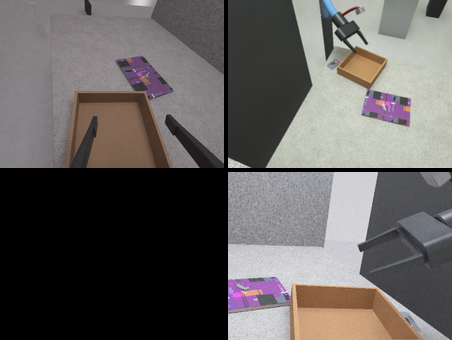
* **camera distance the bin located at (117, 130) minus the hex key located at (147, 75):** -15 cm
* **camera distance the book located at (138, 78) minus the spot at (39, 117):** -65 cm
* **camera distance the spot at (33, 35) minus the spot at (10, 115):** 89 cm
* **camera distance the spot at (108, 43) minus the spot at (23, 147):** -32 cm
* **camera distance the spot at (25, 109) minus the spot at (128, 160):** 86 cm
